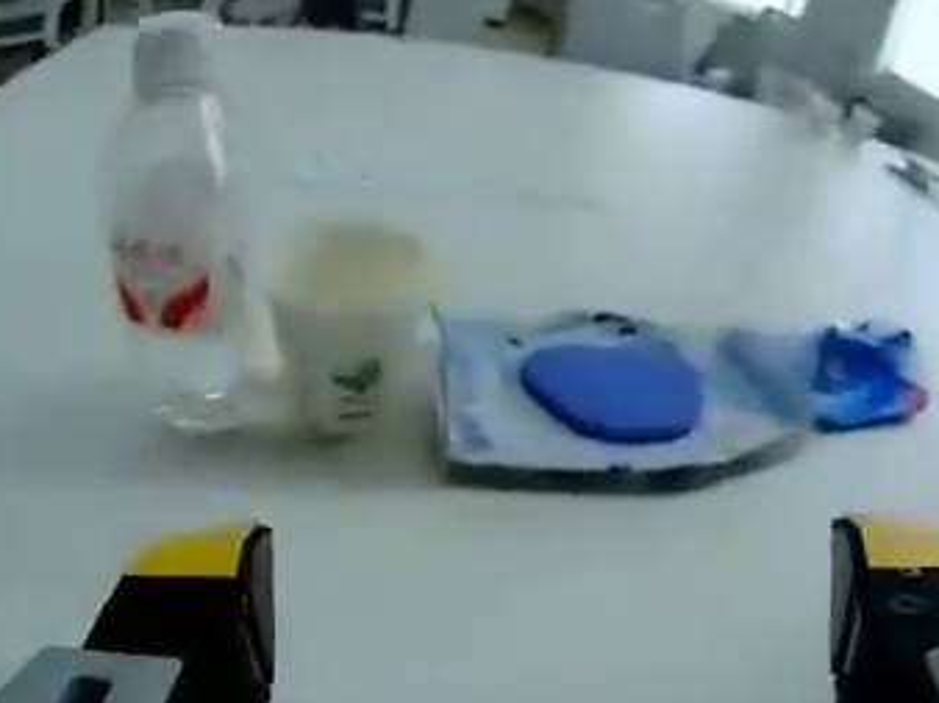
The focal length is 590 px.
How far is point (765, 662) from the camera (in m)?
0.198
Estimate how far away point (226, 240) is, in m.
0.202
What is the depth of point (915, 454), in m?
0.333
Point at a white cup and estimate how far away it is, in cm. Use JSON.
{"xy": [351, 295], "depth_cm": 22.2}
